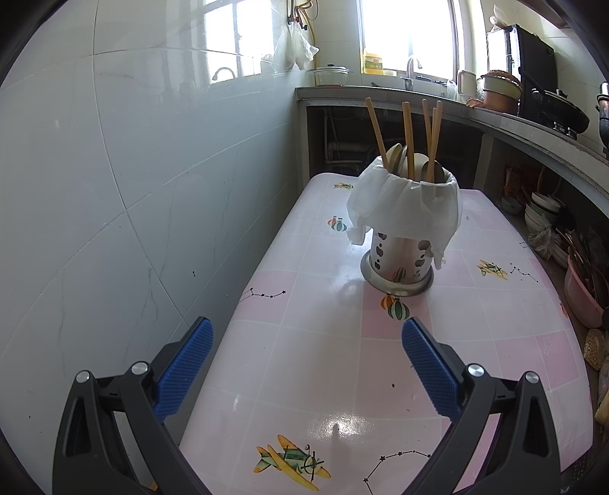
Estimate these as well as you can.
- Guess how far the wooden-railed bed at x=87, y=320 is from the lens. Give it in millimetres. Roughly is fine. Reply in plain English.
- I don't see a wooden-railed bed.
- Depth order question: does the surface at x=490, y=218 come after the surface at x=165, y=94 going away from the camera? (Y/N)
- Y.
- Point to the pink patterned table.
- x=324, y=381
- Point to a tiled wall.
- x=114, y=190
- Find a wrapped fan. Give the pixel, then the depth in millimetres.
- I don't see any wrapped fan in this image.
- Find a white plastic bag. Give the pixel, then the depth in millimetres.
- x=404, y=208, 222 mm
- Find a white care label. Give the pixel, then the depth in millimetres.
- There isn't a white care label in this view.
